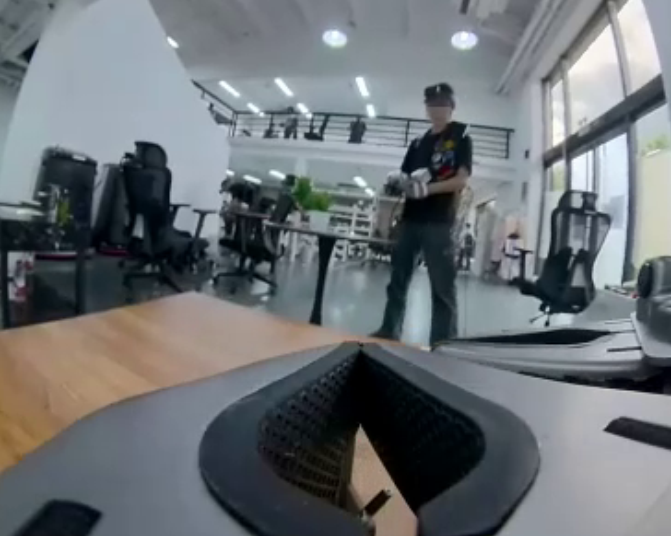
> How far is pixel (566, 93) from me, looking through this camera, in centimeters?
About 322 cm.
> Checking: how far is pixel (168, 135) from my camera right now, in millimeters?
Roughly 3484 mm from the viewpoint.
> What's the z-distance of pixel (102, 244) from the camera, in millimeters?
That's 2664 mm.
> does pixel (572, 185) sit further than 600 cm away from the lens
No
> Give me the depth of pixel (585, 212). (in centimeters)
Approximately 142 cm.
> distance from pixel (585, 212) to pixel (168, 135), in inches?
Estimated: 193 in.
